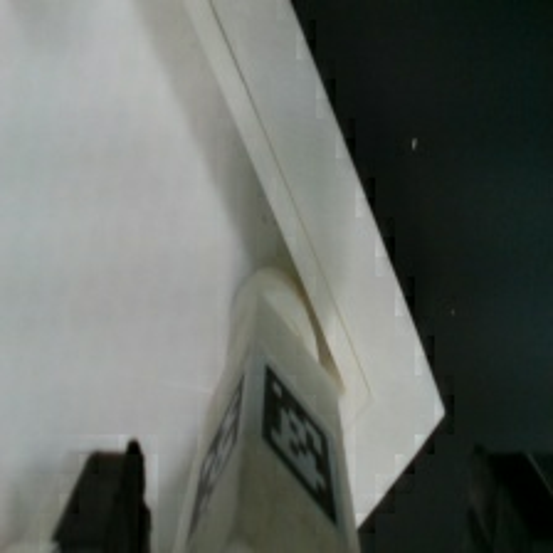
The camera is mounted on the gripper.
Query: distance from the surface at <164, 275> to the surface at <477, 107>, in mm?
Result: 133 mm
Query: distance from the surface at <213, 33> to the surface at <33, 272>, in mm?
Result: 90 mm
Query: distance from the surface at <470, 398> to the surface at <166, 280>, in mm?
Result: 134 mm
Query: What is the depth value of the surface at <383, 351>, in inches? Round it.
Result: 5 in
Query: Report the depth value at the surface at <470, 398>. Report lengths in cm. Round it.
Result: 17 cm
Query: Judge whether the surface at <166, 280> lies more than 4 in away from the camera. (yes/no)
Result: yes
